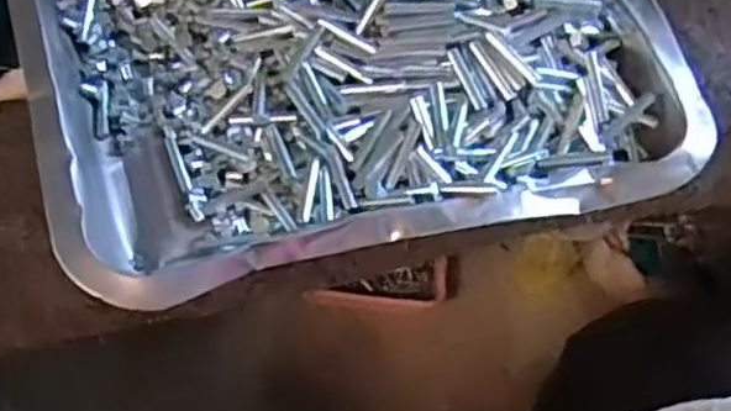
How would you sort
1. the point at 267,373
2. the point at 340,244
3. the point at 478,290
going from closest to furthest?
the point at 340,244 → the point at 267,373 → the point at 478,290

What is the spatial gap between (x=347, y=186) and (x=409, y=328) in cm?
65.4

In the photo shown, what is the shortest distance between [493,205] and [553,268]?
0.70 m

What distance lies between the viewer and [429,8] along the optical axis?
34.6 centimetres

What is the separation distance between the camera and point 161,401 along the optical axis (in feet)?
2.95

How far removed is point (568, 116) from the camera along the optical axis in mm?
345

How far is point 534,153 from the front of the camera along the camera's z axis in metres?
0.34

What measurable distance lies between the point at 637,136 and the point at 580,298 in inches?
26.84

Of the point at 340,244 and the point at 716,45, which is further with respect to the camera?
the point at 716,45

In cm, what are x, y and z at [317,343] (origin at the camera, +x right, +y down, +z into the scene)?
(-5.6, 15.9, 93.1)

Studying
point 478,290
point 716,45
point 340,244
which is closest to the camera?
point 340,244

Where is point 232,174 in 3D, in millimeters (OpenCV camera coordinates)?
(-53, -12, 325)

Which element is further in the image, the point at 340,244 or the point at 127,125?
the point at 127,125

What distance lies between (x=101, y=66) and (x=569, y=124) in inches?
7.65

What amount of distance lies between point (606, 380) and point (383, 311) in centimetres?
43.5

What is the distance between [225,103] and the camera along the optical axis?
0.34 meters

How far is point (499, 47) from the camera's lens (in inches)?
13.52

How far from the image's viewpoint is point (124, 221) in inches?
12.17

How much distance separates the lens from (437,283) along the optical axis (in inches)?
39.20

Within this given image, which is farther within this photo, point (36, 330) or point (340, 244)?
point (36, 330)

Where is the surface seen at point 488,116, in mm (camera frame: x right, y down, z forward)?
(48, -34, 335)

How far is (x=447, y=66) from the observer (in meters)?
0.34

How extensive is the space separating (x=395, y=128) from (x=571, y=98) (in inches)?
2.94
